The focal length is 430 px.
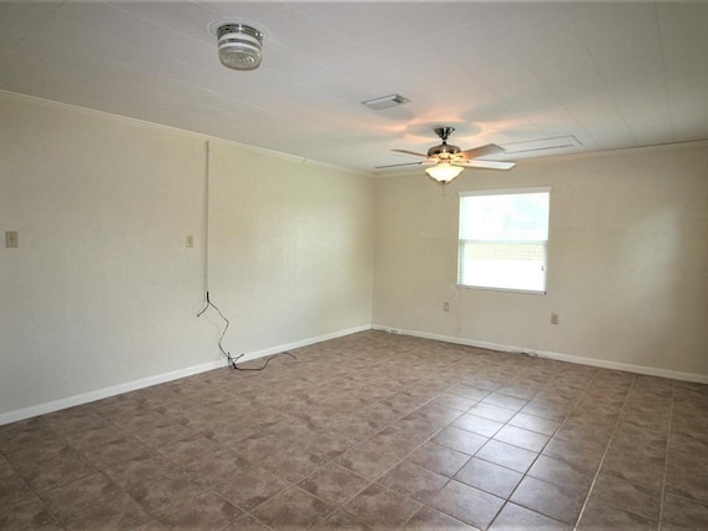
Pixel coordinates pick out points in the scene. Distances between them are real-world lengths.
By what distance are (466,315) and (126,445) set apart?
14.4 feet

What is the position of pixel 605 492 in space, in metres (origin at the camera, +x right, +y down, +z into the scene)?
(1.39, 1.27, 2.45)

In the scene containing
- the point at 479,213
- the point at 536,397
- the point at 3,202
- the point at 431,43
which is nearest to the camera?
the point at 431,43

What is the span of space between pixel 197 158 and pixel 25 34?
6.92ft

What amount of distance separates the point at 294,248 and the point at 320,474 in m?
3.30

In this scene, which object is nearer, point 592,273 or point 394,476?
point 394,476

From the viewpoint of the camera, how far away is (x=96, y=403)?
11.6 ft

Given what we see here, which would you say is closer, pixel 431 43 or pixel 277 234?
pixel 431 43

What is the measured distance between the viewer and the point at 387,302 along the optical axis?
672 cm

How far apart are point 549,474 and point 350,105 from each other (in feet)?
9.19

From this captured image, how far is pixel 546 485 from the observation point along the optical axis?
8.23 feet

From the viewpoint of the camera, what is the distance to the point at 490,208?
5735 mm

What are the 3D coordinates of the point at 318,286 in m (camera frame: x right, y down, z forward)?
(-0.49, 0.28, 5.87)

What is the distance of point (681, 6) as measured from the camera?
1.91 m

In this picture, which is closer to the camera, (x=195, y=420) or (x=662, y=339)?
(x=195, y=420)

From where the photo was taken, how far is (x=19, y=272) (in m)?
3.14

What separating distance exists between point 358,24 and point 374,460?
97.4 inches

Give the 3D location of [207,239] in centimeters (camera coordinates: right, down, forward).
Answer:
(-151, -26, 440)

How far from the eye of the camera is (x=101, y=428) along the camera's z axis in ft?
10.1

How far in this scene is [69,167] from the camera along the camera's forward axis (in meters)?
3.37

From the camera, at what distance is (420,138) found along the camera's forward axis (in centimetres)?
428

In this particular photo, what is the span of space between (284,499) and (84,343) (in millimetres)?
2337

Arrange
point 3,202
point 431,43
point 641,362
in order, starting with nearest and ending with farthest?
point 431,43 < point 3,202 < point 641,362
